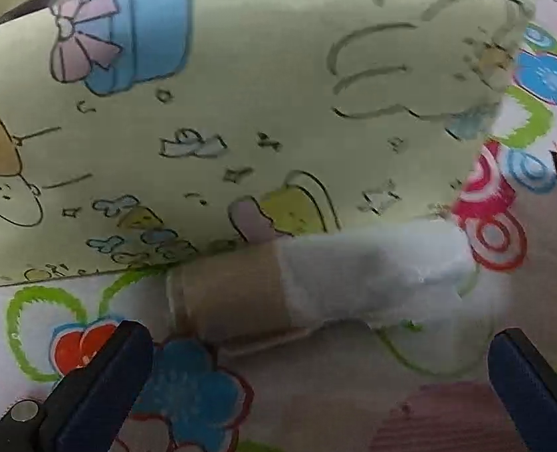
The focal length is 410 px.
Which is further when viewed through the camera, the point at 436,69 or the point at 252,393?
the point at 252,393

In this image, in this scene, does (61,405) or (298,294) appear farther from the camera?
(298,294)

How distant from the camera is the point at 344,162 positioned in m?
0.109

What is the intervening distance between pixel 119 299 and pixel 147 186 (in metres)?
0.057

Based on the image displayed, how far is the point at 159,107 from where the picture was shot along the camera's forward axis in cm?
8.0

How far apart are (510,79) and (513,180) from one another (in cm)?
8.3

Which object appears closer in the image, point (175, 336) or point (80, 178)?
point (80, 178)

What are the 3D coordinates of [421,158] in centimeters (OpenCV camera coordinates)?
(4.2, -2.0, 11.4)

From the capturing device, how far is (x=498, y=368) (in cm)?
9.5

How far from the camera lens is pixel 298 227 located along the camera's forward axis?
0.131 m

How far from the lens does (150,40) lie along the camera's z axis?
0.066 meters

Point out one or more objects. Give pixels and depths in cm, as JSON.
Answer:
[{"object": "nearly spent tissue roll", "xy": [314, 289], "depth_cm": 12.1}, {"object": "flowered tablecloth", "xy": [440, 448], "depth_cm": 10.5}, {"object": "pale green fabric bin", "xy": [180, 117], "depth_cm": 8.4}]

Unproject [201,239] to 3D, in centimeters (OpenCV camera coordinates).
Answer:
(-2.4, 0.4, 12.7)

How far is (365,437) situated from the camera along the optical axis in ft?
0.357

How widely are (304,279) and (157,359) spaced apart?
5.5 cm

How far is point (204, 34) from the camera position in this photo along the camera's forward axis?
0.068m

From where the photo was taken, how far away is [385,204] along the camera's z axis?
131mm
